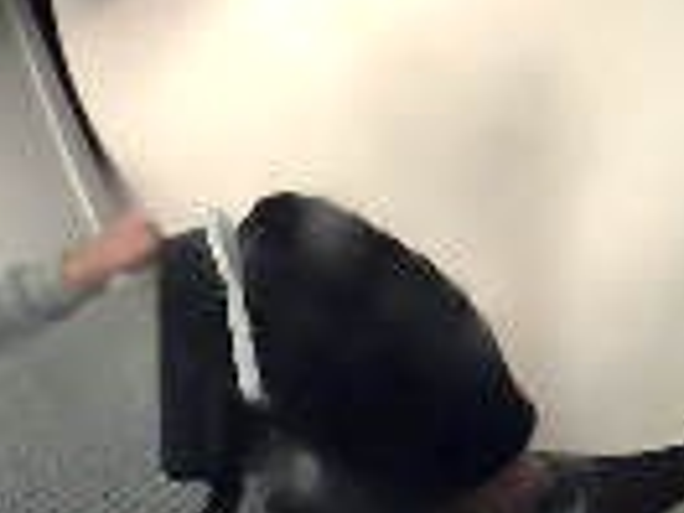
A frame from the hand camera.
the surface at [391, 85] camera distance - 223 mm.
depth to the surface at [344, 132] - 240 mm.
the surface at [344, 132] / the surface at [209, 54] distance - 118 mm.
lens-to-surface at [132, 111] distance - 284 mm.
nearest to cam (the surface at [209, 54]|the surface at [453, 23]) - The surface at [453, 23].
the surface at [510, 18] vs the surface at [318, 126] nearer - The surface at [510, 18].
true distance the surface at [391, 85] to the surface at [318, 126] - 52 mm.
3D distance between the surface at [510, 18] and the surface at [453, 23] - 32 mm.
